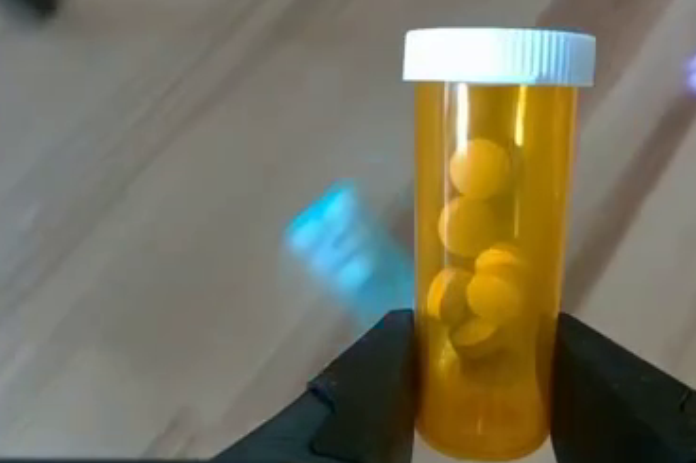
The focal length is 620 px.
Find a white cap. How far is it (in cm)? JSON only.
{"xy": [452, 53], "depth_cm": 8.2}
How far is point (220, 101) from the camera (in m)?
0.197
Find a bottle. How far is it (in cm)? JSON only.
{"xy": [498, 78], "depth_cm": 8.2}
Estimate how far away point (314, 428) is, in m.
0.064
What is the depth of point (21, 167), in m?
0.172
